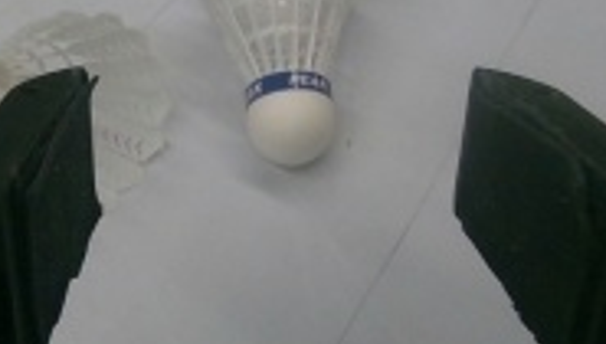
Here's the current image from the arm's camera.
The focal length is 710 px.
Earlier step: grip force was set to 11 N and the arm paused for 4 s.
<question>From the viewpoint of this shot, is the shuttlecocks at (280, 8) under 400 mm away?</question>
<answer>yes</answer>
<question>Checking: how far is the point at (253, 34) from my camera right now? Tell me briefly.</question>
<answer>Around 207 mm.</answer>
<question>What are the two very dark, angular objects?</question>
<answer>gripper fingers</answer>
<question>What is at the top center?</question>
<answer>a shuttlecock</answer>
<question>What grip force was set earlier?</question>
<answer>11 N</answer>
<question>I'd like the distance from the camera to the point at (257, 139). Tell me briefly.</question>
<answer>That's 204 mm.</answer>
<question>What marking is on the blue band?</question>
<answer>white lettering</answer>
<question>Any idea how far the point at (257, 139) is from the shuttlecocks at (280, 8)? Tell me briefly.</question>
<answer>I'd say 39 mm.</answer>
